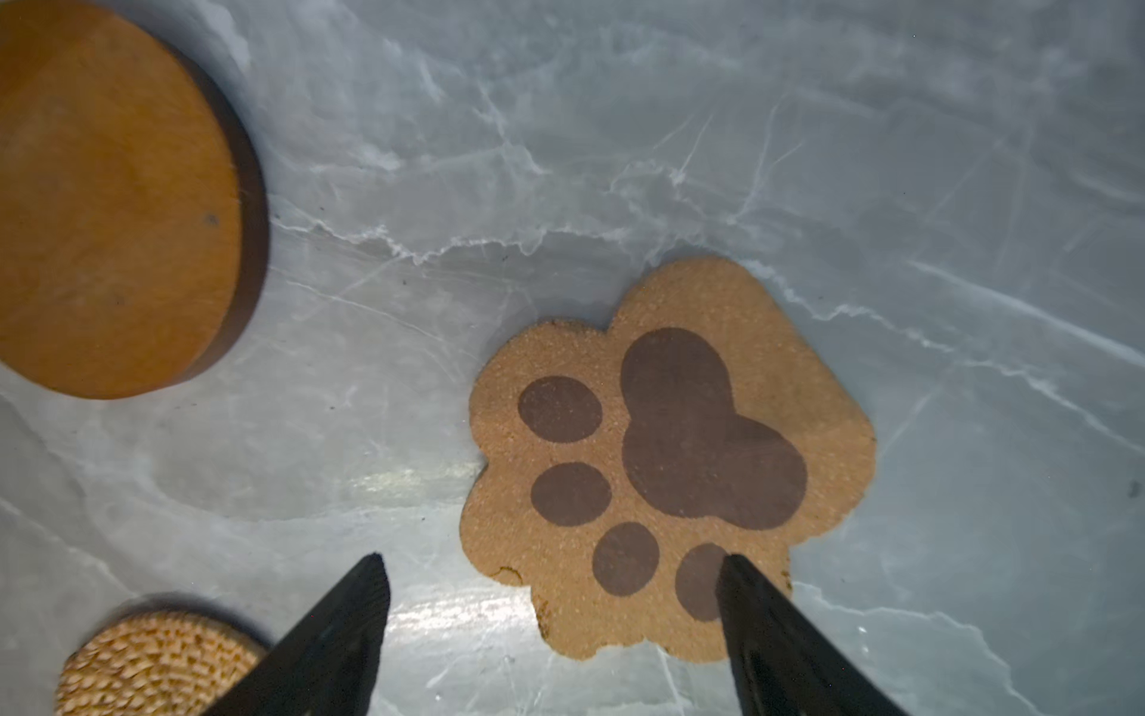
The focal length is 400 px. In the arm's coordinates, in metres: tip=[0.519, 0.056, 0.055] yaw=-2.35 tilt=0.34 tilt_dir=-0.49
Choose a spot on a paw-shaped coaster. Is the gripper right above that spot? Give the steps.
Paw-shaped coaster: pixel (674, 438)
Where the gripper would land: (564, 503)
Gap right in the image ≈ 0.033 m
Gap up in the image ≈ 0.020 m
Image right, in the arm's axes = (cos(yaw), sin(yaw)) = (cos(-2.35), sin(-2.35)) = (-0.703, -0.711)
Image up, in the arm's axes = (-sin(yaw), cos(yaw)) = (0.711, -0.703)
Move = gap right × image right + gap up × image up = 0.033 × (-0.703, -0.711) + 0.020 × (0.711, -0.703) = (-0.009, -0.038) m
New position = tip + move = (0.519, 0.056) + (-0.009, -0.038) = (0.510, 0.018) m
Length of the move = √((-0.009)² + (-0.038)²) = 0.039 m
Lined up (within 0.02 m)? 0.039 ≥ 0.02, so no
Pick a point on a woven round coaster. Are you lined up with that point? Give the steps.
Woven round coaster: pixel (161, 662)
Where the gripper would land: (564, 503)
Gap right in the image ≈ -0.150 m
Gap up in the image ≈ -0.067 m
Image right, in the arm's axes = (cos(yaw), sin(yaw)) = (cos(-2.35), sin(-2.35)) = (-0.703, -0.711)
Image up, in the arm's axes = (-sin(yaw), cos(yaw)) = (0.711, -0.703)
Move = gap right × image right + gap up × image up = -0.150 × (-0.703, -0.711) + (-0.067) × (0.711, -0.703) = (0.058, 0.154) m
New position = tip + move = (0.519, 0.056) + (0.058, 0.154) = (0.577, 0.210) m
Length of the move = √(0.058² + 0.154²) = 0.165 m
Lined up (within 0.02 m)? 0.165 ≥ 0.02, so no
